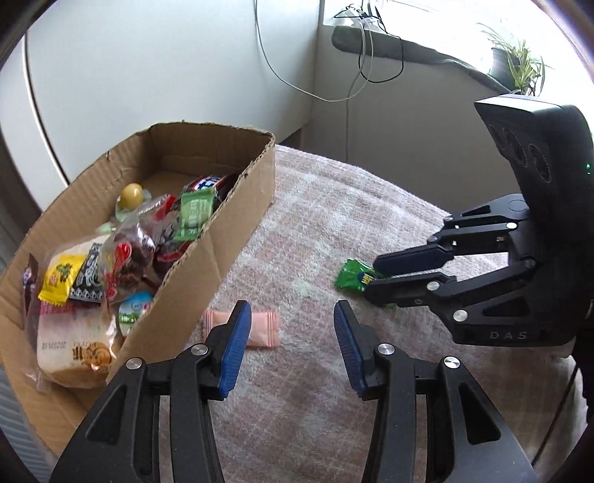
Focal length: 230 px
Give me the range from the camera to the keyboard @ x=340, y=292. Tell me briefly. I can't answer that: there isn't a keyboard in the photo.
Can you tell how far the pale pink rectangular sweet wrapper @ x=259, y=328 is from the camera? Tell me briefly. I'd estimate 136 millimetres.
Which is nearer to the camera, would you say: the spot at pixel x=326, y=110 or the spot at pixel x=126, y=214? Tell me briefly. That's the spot at pixel x=126, y=214.
